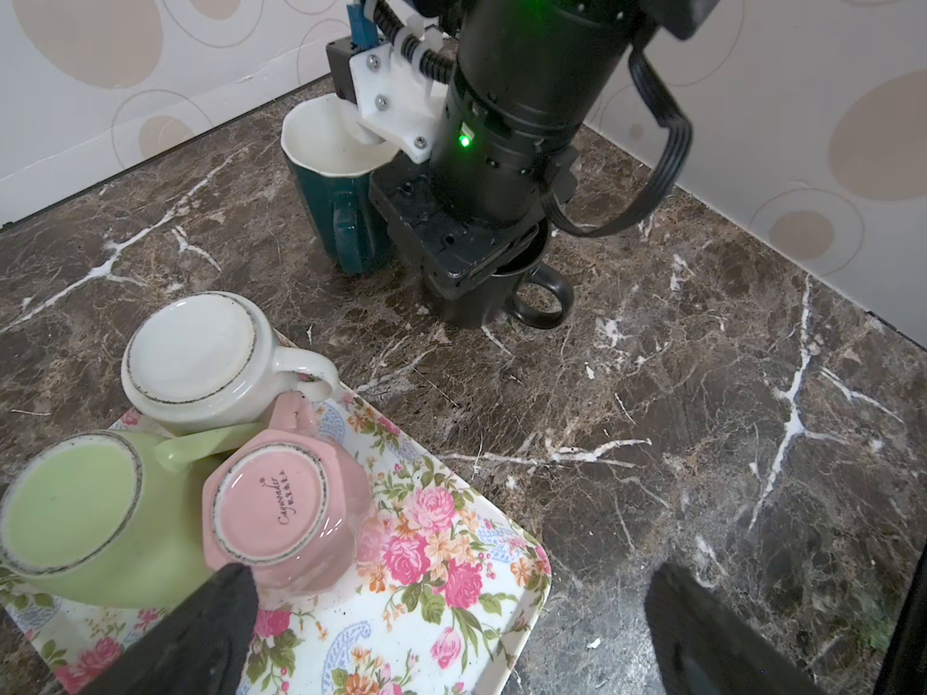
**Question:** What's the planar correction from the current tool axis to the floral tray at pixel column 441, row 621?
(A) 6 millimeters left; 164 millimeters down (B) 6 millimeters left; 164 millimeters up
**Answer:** A

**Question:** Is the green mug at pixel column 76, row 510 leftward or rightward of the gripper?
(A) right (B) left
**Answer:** B

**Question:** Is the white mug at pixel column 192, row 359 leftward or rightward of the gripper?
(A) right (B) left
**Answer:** B

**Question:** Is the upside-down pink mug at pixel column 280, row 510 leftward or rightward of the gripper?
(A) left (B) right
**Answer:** A

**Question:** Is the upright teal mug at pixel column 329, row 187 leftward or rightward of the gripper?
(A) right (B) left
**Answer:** B

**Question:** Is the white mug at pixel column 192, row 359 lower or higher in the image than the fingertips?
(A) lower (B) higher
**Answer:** B

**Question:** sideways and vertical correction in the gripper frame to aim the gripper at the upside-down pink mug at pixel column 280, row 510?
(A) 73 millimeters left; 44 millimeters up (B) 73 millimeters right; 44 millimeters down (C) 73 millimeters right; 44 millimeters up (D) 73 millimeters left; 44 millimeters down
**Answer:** D

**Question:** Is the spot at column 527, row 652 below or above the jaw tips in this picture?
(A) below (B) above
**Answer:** A

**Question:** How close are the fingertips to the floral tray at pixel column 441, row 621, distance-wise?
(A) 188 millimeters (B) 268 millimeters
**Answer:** A

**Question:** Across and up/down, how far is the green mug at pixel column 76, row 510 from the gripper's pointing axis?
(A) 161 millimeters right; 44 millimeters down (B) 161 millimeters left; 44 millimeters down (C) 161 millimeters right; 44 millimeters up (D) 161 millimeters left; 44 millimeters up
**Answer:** B

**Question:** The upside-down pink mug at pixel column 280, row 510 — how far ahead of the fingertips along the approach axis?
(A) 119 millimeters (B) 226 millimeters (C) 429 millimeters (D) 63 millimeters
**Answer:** D

